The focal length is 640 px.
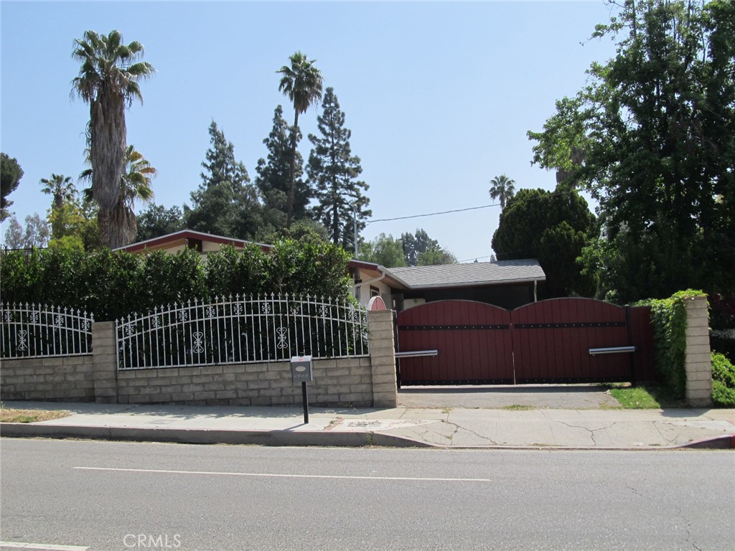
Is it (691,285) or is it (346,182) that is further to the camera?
(346,182)

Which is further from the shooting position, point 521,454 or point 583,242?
point 583,242

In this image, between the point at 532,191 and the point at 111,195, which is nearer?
the point at 111,195

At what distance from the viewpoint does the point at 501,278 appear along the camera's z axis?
23.6 meters

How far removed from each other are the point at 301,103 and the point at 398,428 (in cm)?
3342

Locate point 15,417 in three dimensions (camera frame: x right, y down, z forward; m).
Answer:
(-5.87, 2.36, 10.60)

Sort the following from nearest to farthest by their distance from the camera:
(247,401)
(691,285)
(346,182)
(247,401)
(691,285)
(346,182)

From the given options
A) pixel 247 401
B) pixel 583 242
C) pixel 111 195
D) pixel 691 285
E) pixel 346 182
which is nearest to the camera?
pixel 247 401

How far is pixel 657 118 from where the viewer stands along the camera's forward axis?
18516mm

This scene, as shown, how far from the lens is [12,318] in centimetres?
1291

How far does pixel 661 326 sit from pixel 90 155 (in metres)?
21.9

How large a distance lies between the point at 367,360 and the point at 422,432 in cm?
237

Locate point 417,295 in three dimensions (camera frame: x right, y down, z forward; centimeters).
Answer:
(208, 85, 2656)

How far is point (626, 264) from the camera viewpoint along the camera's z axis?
54.6 feet

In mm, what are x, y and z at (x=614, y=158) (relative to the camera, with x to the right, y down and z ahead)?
(7388, -3485, 19000)

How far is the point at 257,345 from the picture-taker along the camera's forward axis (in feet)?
40.4

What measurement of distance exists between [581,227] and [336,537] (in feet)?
94.8

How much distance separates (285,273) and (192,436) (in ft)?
12.8

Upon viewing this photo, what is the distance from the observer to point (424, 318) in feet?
43.7

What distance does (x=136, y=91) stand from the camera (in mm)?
23906

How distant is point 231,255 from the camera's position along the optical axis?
1269 cm

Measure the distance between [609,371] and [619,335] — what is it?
0.79 meters

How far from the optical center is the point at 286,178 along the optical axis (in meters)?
55.8
